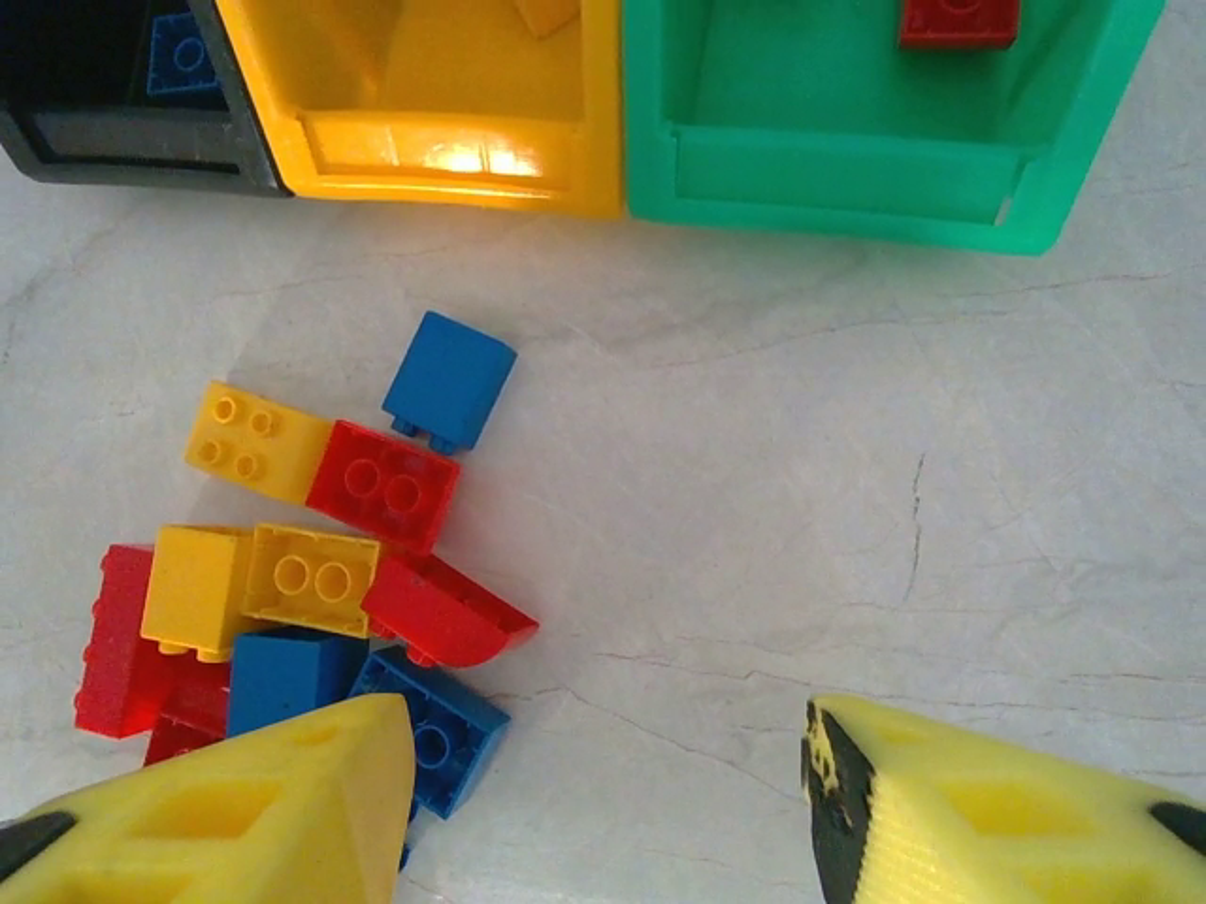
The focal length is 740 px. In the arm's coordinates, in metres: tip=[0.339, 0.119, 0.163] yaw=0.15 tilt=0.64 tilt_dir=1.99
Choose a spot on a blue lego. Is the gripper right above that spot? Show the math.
Blue lego: at (179, 53)
Going straight down, the gripper lands at: (694, 633)
Error right in the picture ≈ -0.189 m
Error up in the picture ≈ 0.218 m
Picture right, in the arm's axes = (cos(yaw), sin(yaw)) = (cos(0.15), sin(0.15)) = (0.989, 0.149)
Picture up, in the arm's axes = (-sin(yaw), cos(yaw)) = (-0.149, 0.989)
Move = error right × picture right + error up × picture up = -0.189 × (0.989, 0.149) + 0.218 × (-0.149, 0.989) = (-0.219, 0.187) m
New position = tip + move = (0.339, 0.119) + (-0.219, 0.187) = (0.120, 0.306) m
Distance to move = √((-0.219)² + 0.187²) = 0.288 m
Lined up (within 0.02 m)? 0.288 ≥ 0.02, so no
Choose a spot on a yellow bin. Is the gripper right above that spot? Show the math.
Yellow bin: at (453, 161)
Going straight down, the gripper lands at: (694, 633)
Error right in the picture ≈ -0.069 m
Error up in the picture ≈ 0.148 m
Picture right, in the arm's axes = (cos(yaw), sin(yaw)) = (cos(0.15), sin(0.15)) = (0.989, 0.149)
Picture up, in the arm's axes = (-sin(yaw), cos(yaw)) = (-0.149, 0.989)
Move = error right × picture right + error up × picture up = -0.069 × (0.989, 0.149) + 0.148 × (-0.149, 0.989) = (-0.090, 0.136) m
New position = tip + move = (0.339, 0.119) + (-0.090, 0.136) = (0.249, 0.255) m
Distance to move = √((-0.090)² + 0.136²) = 0.163 m
Lined up (within 0.02 m)? 0.163 ≥ 0.02, so no
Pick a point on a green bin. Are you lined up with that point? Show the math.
Green bin: at (847, 189)
Going straight down, the gripper lands at: (694, 633)
Error right in the picture ≈ 0.049 m
Error up in the picture ≈ 0.125 m
Picture right, in the arm's axes = (cos(yaw), sin(yaw)) = (cos(0.15), sin(0.15)) = (0.989, 0.149)
Picture up, in the arm's axes = (-sin(yaw), cos(yaw)) = (-0.149, 0.989)
Move = error right × picture right + error up × picture up = 0.049 × (0.989, 0.149) + 0.125 × (-0.149, 0.989) = (0.030, 0.131) m
New position = tip + move = (0.339, 0.119) + (0.030, 0.131) = (0.369, 0.250) m
Distance to move = √(0.030² + 0.131²) = 0.134 m
Lined up (within 0.02 m)? 0.134 ≥ 0.02, so no
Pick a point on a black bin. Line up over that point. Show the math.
Black bin: at (134, 140)
Going straight down, the gripper lands at: (694, 633)
Error right in the picture ≈ -0.192 m
Error up in the picture ≈ 0.174 m
Picture right, in the arm's axes = (cos(yaw), sin(yaw)) = (cos(0.15), sin(0.15)) = (0.989, 0.149)
Picture up, in the arm's axes = (-sin(yaw), cos(yaw)) = (-0.149, 0.989)
Move = error right × picture right + error up × picture up = -0.192 × (0.989, 0.149) + 0.174 × (-0.149, 0.989) = (-0.216, 0.143) m
New position = tip + move = (0.339, 0.119) + (-0.216, 0.143) = (0.123, 0.262) m
Distance to move = √((-0.216)² + 0.143²) = 0.259 m
Lined up to begin with (within 0.02 m)? 0.259 ≥ 0.02, so no
